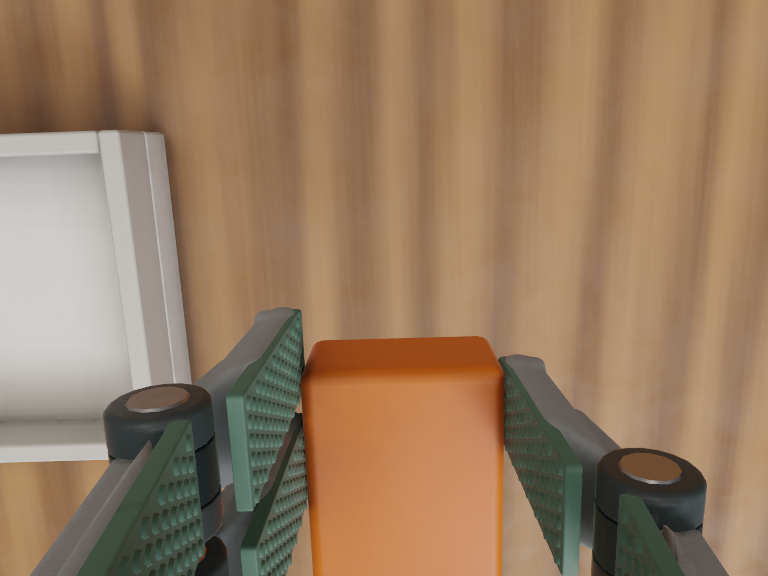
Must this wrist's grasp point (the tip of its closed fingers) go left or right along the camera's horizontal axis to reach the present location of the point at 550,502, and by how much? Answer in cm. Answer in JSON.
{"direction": "right", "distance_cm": 3.1}

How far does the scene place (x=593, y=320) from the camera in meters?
0.394

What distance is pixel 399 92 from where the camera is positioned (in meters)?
0.364

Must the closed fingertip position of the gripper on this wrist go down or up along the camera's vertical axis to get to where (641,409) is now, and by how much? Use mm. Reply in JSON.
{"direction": "down", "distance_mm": 41}

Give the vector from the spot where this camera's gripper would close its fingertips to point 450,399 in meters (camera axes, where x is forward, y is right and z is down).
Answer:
(0.007, 0.014, -0.007)

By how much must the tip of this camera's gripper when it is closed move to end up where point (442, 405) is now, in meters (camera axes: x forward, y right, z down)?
(0.007, 0.011, -0.006)

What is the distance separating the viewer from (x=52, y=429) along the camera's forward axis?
365 millimetres

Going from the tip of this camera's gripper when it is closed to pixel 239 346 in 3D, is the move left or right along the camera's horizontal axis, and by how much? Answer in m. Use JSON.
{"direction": "left", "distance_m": 0.041}

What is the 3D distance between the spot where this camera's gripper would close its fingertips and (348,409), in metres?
0.018

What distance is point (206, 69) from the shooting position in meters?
0.362

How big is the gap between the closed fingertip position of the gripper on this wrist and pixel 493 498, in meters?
0.039

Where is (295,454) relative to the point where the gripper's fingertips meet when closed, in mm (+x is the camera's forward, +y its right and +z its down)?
(1, -30, 7)

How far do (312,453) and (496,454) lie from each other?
54mm

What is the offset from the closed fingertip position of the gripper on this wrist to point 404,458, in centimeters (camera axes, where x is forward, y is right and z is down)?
(1.1, 0.1, 1.1)

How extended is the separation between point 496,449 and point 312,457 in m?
0.054

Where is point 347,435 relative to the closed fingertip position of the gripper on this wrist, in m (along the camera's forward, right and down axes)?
(0.009, -0.016, 0.004)

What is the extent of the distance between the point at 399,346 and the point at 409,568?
6.8cm

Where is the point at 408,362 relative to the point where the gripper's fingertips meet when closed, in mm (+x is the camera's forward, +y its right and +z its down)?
(12, 2, -18)

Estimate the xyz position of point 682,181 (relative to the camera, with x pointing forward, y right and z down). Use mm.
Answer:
(374, 181, -65)

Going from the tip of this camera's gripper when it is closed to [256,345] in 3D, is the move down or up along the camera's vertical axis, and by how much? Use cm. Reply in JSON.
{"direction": "up", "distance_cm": 2.6}
